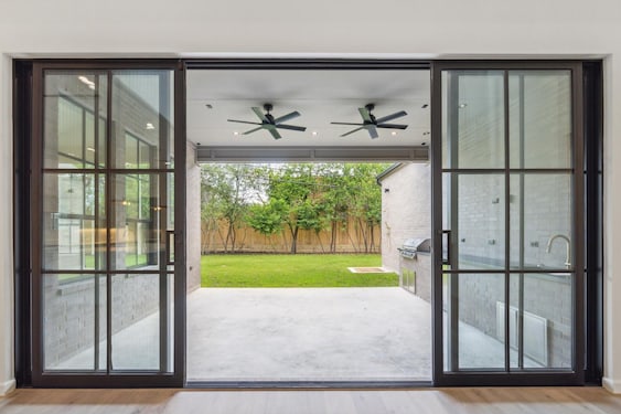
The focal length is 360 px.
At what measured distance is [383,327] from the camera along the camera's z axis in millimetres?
4429

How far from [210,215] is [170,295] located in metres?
10.9

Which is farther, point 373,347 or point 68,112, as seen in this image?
point 373,347

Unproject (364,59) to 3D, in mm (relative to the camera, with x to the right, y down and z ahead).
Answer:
(381, -1052, 2611)

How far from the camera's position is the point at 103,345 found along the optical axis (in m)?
2.47

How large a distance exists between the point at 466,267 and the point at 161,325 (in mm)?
2218

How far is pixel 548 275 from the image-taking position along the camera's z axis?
263cm

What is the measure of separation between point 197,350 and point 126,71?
2584 mm

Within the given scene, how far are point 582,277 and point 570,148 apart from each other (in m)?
0.92

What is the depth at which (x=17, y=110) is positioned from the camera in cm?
249

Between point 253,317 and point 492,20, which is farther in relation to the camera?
point 253,317

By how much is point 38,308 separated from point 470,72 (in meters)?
3.49

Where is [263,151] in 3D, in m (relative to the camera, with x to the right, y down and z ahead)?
(-0.98, -1.12, 7.36)

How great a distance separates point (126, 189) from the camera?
253cm

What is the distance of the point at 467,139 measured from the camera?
2.65 meters

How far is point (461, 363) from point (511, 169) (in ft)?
4.70

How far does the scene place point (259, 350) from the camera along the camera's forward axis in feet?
11.6

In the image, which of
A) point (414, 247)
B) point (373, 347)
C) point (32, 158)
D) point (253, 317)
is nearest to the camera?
point (32, 158)

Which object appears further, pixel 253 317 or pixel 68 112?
pixel 253 317

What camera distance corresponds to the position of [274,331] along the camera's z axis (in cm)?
422

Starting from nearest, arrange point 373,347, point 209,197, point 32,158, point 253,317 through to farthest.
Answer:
point 32,158, point 373,347, point 253,317, point 209,197

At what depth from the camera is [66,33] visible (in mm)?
2440

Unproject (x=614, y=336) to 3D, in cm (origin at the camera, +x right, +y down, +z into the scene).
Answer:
(209, 89, 252)
